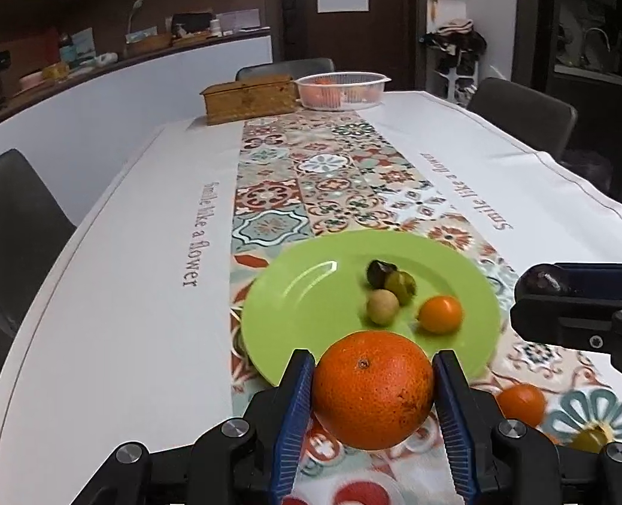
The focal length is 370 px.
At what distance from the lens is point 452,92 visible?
1.952 m

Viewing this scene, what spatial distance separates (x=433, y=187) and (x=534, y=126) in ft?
1.227

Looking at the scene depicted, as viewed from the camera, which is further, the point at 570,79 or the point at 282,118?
the point at 570,79

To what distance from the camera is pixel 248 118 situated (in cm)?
96.8

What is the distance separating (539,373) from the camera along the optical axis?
0.787 feet

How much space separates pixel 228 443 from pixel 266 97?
38.94 inches

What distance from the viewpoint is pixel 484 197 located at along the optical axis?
1.581ft

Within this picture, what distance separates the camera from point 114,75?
5.212 feet

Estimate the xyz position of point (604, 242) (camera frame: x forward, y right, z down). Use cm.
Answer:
(36.8, 37.8, -1.8)

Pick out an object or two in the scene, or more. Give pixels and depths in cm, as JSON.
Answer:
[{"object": "white basket", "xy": [342, 90], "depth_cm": 89.8}, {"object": "green plate", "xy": [312, 303], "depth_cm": 33.4}, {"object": "woven box", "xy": [249, 97], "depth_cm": 93.8}]

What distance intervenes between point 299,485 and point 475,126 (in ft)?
2.733

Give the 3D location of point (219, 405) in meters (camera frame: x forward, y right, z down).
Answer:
(0.261, -0.074, 0.115)

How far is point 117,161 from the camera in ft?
5.495

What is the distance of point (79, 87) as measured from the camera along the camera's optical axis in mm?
1294

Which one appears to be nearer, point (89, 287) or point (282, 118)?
point (89, 287)

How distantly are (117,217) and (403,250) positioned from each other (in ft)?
1.541

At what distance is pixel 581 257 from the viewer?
0.348 m

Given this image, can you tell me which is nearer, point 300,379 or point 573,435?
point 300,379
